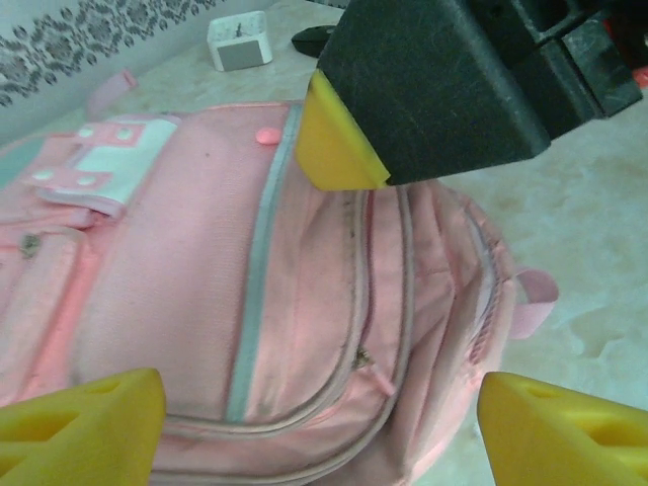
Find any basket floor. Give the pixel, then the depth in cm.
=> I can't spot any basket floor.
